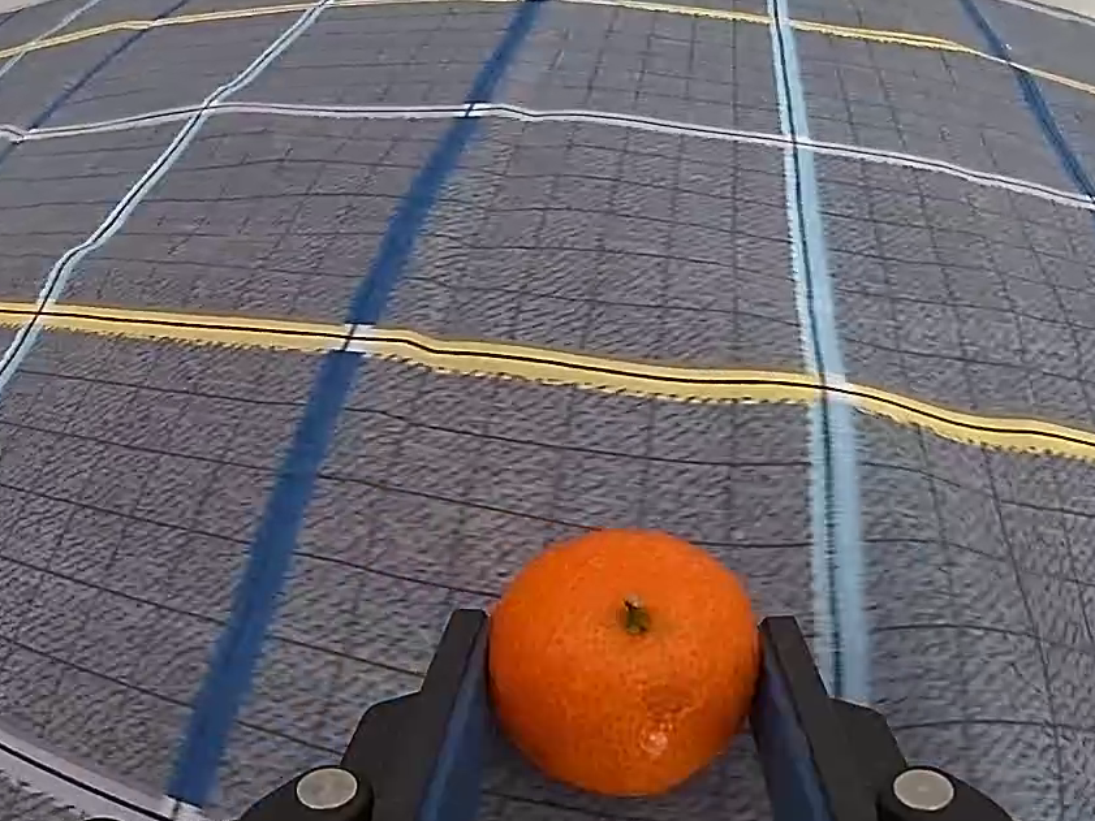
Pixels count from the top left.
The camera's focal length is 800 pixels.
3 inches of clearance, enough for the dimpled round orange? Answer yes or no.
yes
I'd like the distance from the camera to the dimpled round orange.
~3.8 inches
